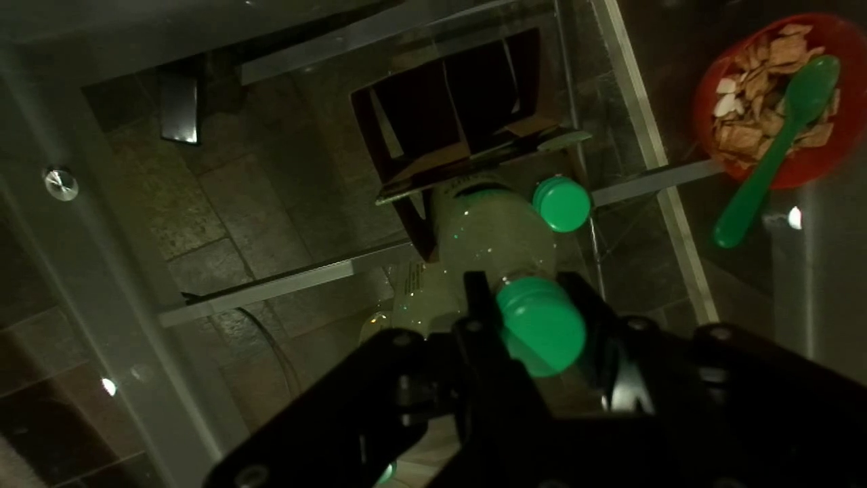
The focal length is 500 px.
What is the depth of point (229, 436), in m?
0.51
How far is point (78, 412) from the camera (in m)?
1.37
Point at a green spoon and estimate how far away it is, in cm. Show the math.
Location: (773, 155)
Edge pixels: (728, 248), (829, 55)
Span in the image = sqrt((829 - 728)**2 + (248 - 55)**2) = 218 px
Physical span ~ 15.6 cm
Distance = focal length * physical span / span in the image = 500 * 15.6 / 218 = 35.8 cm
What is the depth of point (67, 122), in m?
0.39
